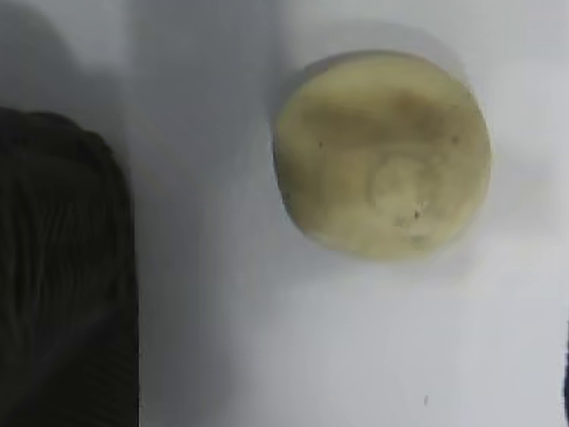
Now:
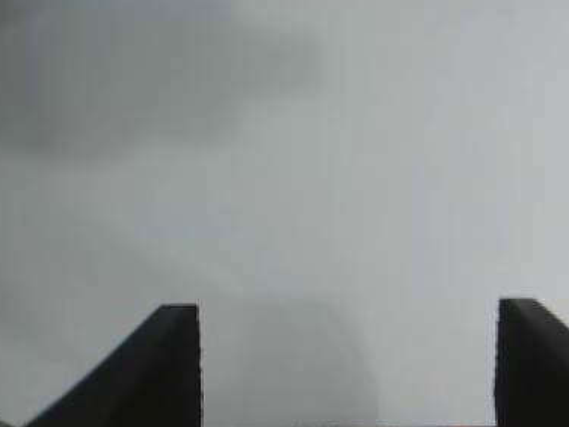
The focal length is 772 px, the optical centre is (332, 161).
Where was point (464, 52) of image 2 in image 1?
out of view
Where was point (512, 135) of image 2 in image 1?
out of view
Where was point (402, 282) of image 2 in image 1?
out of view
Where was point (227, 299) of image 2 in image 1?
out of view
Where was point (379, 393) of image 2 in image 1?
out of view
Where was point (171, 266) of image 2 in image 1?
out of view
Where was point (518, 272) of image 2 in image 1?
out of view
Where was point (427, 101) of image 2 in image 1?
out of view
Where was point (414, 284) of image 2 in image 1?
out of view
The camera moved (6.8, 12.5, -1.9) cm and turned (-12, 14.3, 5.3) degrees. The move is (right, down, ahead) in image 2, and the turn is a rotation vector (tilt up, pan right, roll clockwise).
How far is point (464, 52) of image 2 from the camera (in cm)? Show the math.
Match in image 1: out of view, so can't triangulate
Depth by eye ≈ 33.8 cm
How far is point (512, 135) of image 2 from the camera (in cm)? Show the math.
Match in image 1: out of view, so can't triangulate
Depth by eye ≈ 34.7 cm
